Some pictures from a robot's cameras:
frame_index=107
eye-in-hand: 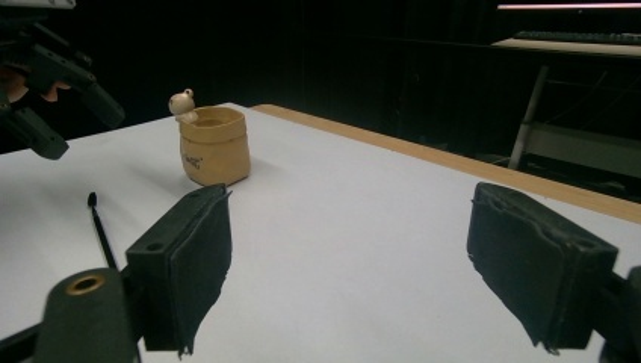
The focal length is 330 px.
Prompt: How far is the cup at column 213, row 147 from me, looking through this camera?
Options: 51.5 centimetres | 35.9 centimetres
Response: 35.9 centimetres

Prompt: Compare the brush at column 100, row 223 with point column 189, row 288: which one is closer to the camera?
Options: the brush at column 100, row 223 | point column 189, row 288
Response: point column 189, row 288

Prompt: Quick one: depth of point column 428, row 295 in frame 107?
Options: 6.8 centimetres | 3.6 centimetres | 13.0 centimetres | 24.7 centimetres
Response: 24.7 centimetres

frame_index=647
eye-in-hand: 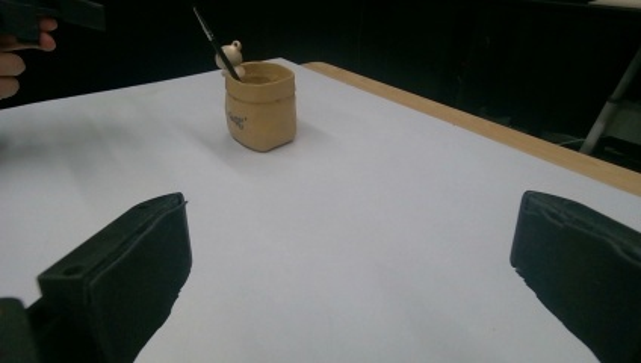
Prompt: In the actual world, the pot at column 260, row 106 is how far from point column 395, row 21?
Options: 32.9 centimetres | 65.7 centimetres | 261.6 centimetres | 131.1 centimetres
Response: 131.1 centimetres

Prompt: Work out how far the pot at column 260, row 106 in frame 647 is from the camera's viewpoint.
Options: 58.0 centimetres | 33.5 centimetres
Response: 33.5 centimetres

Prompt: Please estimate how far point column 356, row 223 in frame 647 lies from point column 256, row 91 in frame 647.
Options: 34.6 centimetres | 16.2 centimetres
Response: 16.2 centimetres

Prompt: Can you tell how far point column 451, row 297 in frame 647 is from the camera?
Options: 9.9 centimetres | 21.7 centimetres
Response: 21.7 centimetres

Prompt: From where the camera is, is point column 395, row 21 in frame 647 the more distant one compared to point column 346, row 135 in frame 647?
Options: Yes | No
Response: Yes

